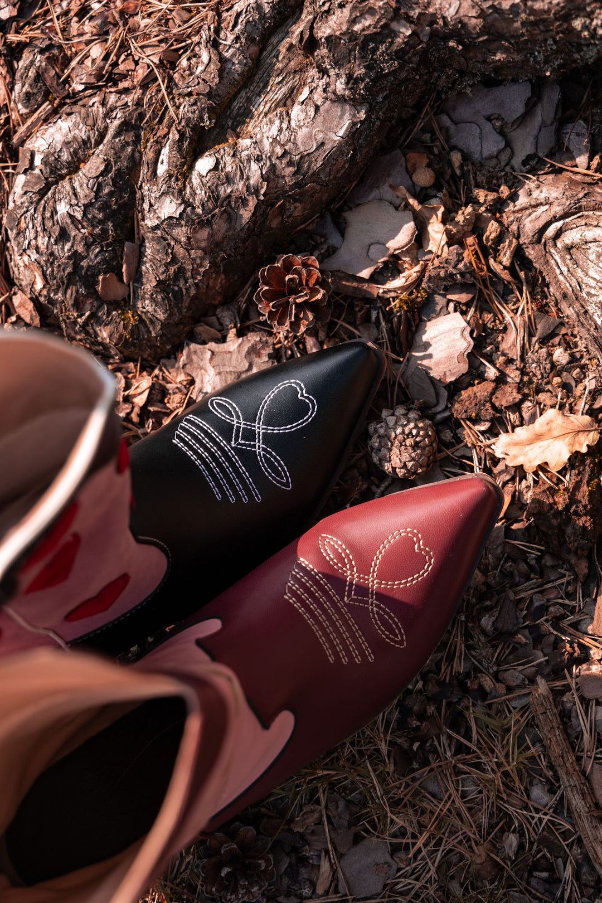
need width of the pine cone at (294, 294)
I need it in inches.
1.7
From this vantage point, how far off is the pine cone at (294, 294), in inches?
16.9
